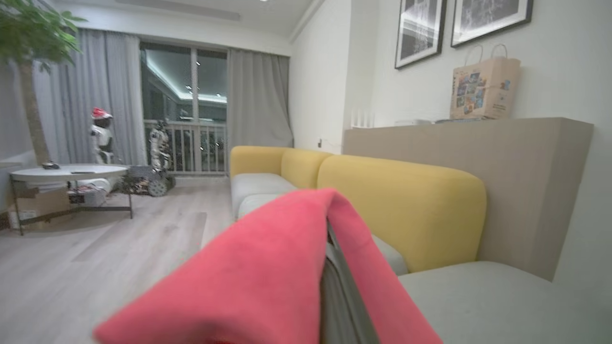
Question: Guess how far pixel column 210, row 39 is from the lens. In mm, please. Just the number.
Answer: 3360

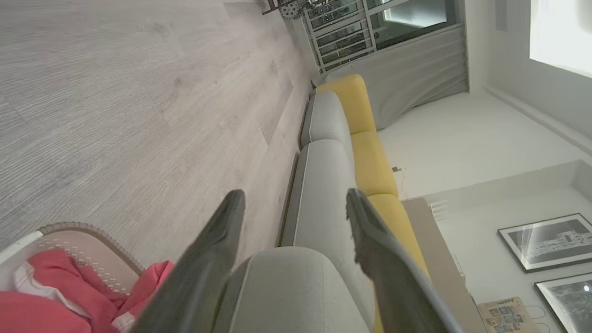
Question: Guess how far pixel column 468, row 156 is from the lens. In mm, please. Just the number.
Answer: 2484

